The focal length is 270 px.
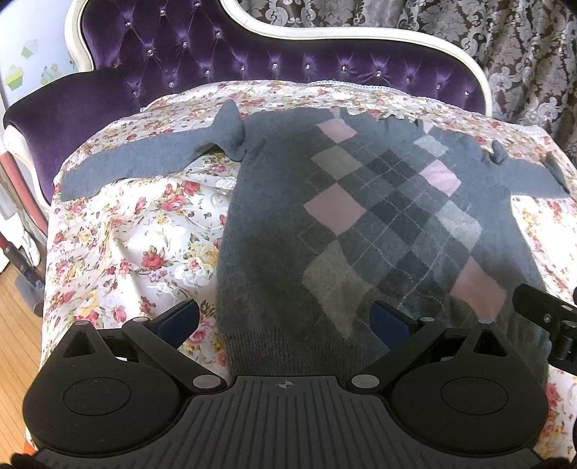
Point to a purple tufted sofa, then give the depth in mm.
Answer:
(216, 53), 585 mm

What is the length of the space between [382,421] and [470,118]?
73.1 centimetres

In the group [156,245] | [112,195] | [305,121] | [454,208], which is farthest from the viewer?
[305,121]

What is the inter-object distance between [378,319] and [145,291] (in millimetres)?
166

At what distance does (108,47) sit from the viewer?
44.5 centimetres

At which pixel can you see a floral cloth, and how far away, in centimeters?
(126, 234), 23.5 centimeters

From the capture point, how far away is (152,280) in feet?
0.645

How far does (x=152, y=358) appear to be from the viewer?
0.223 ft

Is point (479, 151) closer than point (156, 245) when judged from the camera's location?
No

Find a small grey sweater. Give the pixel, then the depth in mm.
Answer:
(281, 202), 272 mm

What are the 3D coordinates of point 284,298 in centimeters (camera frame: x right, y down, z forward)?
(-0.1, 4.1, 18.9)

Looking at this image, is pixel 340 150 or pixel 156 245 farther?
pixel 340 150

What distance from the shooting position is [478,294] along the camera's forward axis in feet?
0.592

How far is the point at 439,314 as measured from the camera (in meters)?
0.168

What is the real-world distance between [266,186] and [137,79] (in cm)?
59.1

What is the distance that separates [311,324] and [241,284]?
6.1 centimetres

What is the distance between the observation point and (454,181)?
1.006 feet

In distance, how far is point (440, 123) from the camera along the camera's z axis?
0.462 m

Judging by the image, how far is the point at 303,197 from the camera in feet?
0.912

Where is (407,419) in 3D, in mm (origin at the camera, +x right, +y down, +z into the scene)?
(26, 38, 44)
